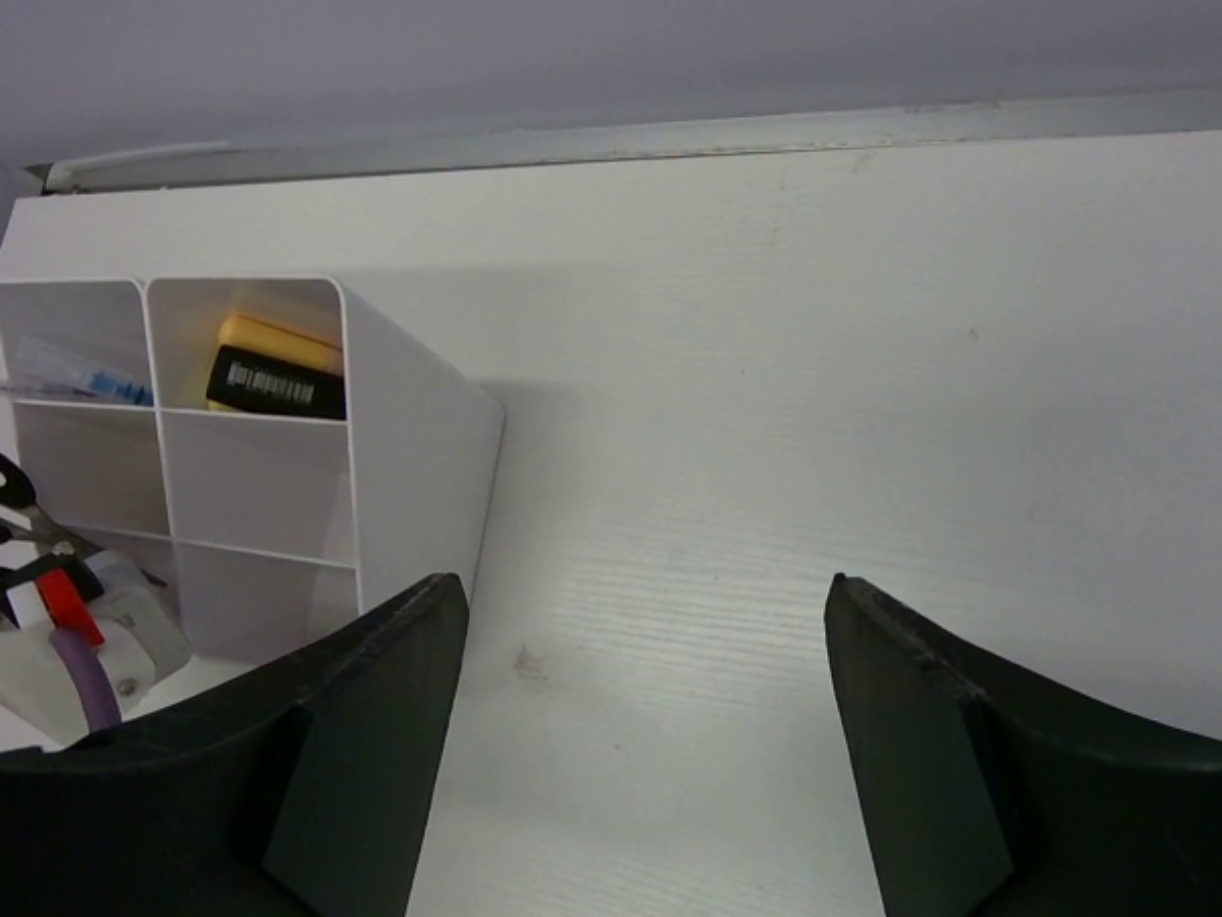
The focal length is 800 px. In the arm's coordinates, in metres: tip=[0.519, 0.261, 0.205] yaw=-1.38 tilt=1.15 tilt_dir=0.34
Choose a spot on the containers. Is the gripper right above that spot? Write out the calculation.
Containers: pixel (415, 456)
Going straight down, the gripper lands at: (799, 653)
Offset right in the picture: about -0.142 m
Offset up in the picture: about 0.078 m
Picture right, in the arm's axes = (cos(yaw), sin(yaw)) = (cos(-1.38), sin(-1.38)) = (0.190, -0.982)
Picture up, in the arm's axes = (-sin(yaw), cos(yaw)) = (0.982, 0.190)
Move = offset right * picture right + offset up * picture up = -0.142 * (0.190, -0.982) + 0.078 * (0.982, 0.190) = (0.050, 0.154) m
New position = tip + move = (0.519, 0.261) + (0.050, 0.154) = (0.569, 0.415) m
Length of the move = sqrt(0.050^2 + 0.154^2) = 0.162 m
Lined up (within 0.02 m)? 0.162 >= 0.02, so no
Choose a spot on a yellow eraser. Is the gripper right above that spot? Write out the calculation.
Yellow eraser: pixel (276, 365)
Going straight down, the gripper lands at: (799, 653)
Offset right in the picture: about -0.194 m
Offset up in the picture: about 0.115 m
Picture right, in the arm's axes = (cos(yaw), sin(yaw)) = (cos(-1.38), sin(-1.38)) = (0.190, -0.982)
Picture up, in the arm's axes = (-sin(yaw), cos(yaw)) = (0.982, 0.190)
Move = offset right * picture right + offset up * picture up = -0.194 * (0.190, -0.982) + 0.115 * (0.982, 0.190) = (0.076, 0.212) m
New position = tip + move = (0.519, 0.261) + (0.076, 0.212) = (0.595, 0.473) m
Length of the move = sqrt(0.076^2 + 0.212^2) = 0.225 m
Lined up (within 0.02 m)? 0.225 >= 0.02, so no
